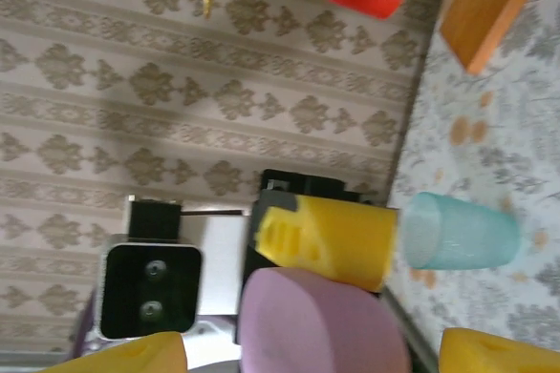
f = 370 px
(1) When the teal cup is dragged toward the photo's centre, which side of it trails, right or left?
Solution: right
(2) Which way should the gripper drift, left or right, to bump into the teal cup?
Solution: right
